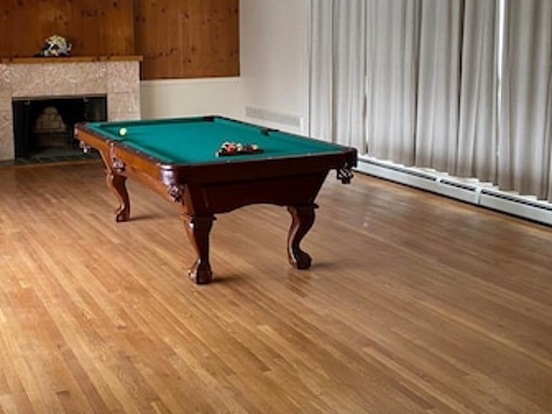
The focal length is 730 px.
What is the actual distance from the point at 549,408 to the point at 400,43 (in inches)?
187

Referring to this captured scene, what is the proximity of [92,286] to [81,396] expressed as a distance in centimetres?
137

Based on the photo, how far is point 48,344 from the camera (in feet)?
11.8

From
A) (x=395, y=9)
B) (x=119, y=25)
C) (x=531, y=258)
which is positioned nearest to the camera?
(x=531, y=258)

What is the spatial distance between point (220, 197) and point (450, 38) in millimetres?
3256

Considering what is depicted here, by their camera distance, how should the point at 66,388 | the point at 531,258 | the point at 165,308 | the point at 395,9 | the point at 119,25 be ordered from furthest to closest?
the point at 119,25
the point at 395,9
the point at 531,258
the point at 165,308
the point at 66,388

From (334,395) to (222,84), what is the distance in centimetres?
760

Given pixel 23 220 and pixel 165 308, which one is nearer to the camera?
pixel 165 308

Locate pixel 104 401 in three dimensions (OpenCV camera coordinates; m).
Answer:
(-0.71, 0.79, 3.07)

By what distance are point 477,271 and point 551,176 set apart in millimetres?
1379

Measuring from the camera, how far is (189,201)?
14.0 feet

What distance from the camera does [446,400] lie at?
3.12 meters

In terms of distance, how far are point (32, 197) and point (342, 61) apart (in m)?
3.64

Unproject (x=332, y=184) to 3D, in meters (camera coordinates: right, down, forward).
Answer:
(0.57, -0.23, 7.41)

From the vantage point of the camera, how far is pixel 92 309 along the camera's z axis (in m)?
4.04

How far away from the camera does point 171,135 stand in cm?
556

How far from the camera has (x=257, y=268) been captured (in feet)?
15.7

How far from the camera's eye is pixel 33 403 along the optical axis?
304cm

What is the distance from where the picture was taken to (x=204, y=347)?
11.8 ft

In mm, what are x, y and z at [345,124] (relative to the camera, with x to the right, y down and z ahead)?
(782, -935, 8184)

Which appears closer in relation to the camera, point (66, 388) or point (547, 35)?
point (66, 388)

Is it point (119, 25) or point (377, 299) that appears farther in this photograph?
point (119, 25)

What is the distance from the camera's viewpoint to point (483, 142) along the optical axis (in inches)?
246
